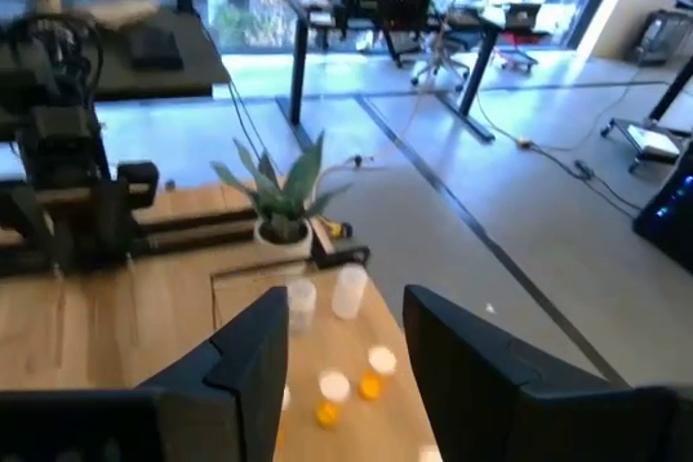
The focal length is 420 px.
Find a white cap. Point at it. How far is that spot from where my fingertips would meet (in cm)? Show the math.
Where the fingertips would meet: pixel (353, 302), depth: about 10.9 cm
White cap: pixel (334, 385), depth: about 36.1 cm
Ahead = object depth - fingertip depth = 36.1 - 10.9 = 25.2 cm
Right of the fingertips: about 0.9 cm
Down from the fingertips: about 11.5 cm
Total distance = sqrt(ahead^2 + right^2 + down^2) = sqrt(25.2^2 + 0.9^2 + 11.5^2) = 27.7 cm
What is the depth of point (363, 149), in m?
2.675
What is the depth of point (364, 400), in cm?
41.6
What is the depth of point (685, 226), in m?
2.204
